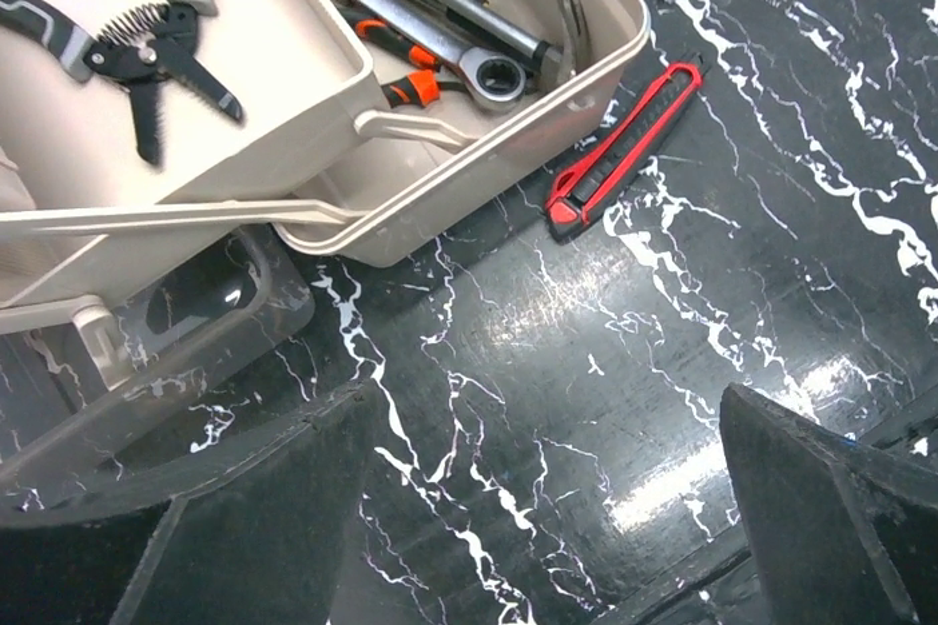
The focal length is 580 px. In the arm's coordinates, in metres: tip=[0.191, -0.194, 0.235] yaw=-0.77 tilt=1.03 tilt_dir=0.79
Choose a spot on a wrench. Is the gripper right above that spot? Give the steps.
Wrench: pixel (493, 76)
Spot straight below the gripper: (550, 405)
Offset right in the image ≈ -0.037 m
Offset up in the image ≈ 0.215 m
Image right, in the arm's axes = (cos(yaw), sin(yaw)) = (cos(-0.77), sin(-0.77)) = (0.718, -0.696)
Image up, in the arm's axes = (-sin(yaw), cos(yaw)) = (0.696, 0.718)
Move = offset right * image right + offset up * image up = -0.037 * (0.718, -0.696) + 0.215 * (0.696, 0.718) = (0.123, 0.180) m
Goal = tip + move = (0.191, -0.194) + (0.123, 0.180) = (0.314, -0.014) m
Length of the move = sqrt(0.123^2 + 0.180^2) = 0.218 m
Lined up (within 0.02 m)? 0.218 >= 0.02, so no
